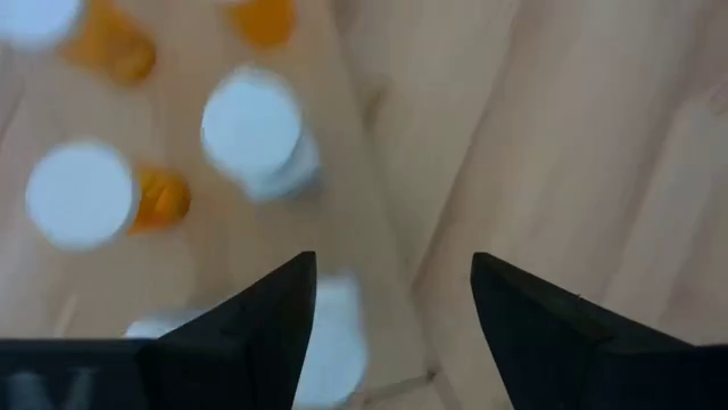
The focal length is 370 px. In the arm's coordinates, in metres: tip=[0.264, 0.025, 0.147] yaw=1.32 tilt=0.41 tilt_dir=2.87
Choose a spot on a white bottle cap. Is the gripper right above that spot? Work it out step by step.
White bottle cap: at (36, 21)
Where the gripper would land: (382, 251)
Offset right in the image ≈ -0.153 m
Offset up in the image ≈ 0.104 m
Image right, in the arm's axes = (cos(yaw), sin(yaw)) = (cos(1.32), sin(1.32)) = (0.248, 0.969)
Image up, in the arm's axes = (-sin(yaw), cos(yaw)) = (-0.969, 0.248)
Move = offset right × image right + offset up × image up = -0.153 × (0.248, 0.969) + 0.104 × (-0.969, 0.248) = (-0.139, -0.122) m
New position = tip + move = (0.264, 0.025) + (-0.139, -0.122) = (0.125, -0.097) m
Length of the move = √((-0.139)² + (-0.122)²) = 0.185 m
Lined up (within 0.02 m)? 0.185 ≥ 0.02, so no
